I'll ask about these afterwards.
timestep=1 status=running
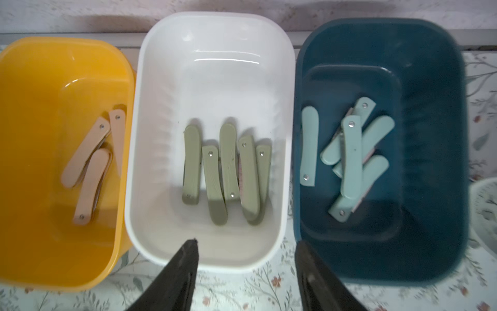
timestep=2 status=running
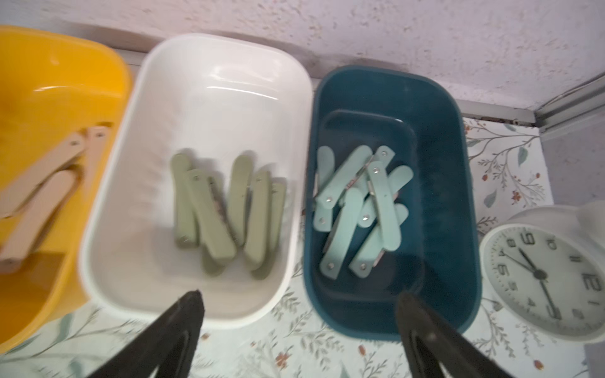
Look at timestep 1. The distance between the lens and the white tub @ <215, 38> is 21.0 cm.
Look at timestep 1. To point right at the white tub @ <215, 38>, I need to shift 3.9 cm left and 10.9 cm up.
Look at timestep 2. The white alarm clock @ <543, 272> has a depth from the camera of 20.3 cm.
